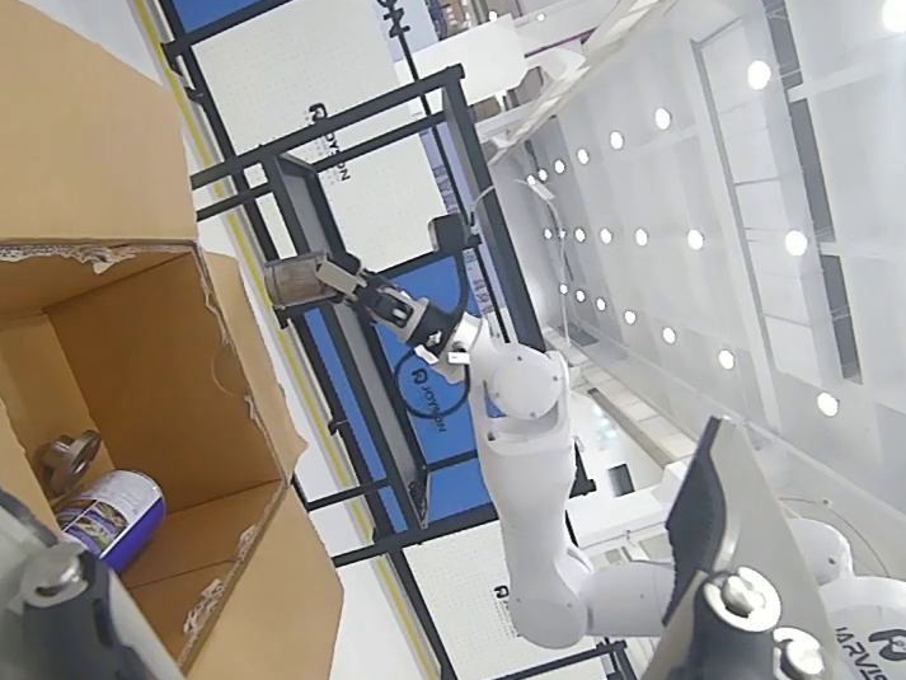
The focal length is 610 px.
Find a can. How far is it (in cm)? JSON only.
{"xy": [117, 511], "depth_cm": 45.1}
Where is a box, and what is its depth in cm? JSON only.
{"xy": [88, 198], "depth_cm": 34.3}
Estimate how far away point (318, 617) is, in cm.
49.4
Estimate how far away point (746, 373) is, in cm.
580.2
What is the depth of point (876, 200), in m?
4.258
